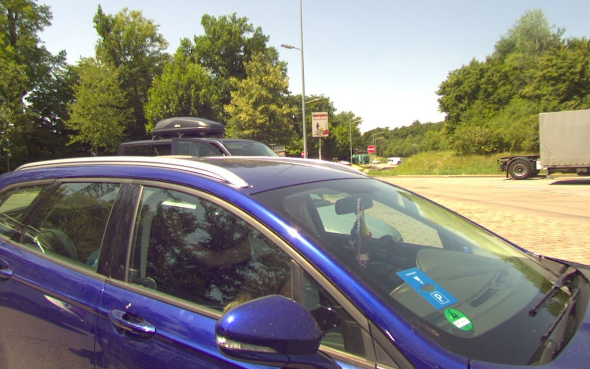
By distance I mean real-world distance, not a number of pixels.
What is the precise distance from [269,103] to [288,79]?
157 cm

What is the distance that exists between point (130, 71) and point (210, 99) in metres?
14.4

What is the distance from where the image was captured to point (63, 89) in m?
36.5

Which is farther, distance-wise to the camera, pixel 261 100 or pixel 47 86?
pixel 47 86

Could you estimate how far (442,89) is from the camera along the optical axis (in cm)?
5161

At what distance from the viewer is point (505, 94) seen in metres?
46.8

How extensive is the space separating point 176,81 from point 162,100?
1.77 metres

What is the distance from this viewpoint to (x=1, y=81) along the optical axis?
2376cm

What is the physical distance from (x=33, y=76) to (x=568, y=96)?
41.8 meters

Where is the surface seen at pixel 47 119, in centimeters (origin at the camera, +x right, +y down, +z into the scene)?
(-2262, -576, 3871)

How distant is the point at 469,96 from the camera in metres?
48.4

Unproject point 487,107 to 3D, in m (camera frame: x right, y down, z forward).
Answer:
(18.65, -7.45, 47.12)

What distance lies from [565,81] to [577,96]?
10.6 feet

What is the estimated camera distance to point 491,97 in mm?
46893

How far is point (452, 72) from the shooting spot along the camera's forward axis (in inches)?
2060

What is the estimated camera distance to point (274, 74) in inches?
955

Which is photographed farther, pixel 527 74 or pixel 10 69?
pixel 527 74

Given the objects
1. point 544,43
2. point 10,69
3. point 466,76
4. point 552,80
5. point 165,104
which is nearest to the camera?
point 10,69

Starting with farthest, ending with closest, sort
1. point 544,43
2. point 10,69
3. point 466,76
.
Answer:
point 466,76
point 544,43
point 10,69

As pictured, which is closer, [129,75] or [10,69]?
[10,69]

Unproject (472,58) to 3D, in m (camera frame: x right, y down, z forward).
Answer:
(18.41, -12.97, 49.93)

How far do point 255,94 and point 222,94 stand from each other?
45466mm

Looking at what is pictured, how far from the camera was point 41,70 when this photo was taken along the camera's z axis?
121 feet
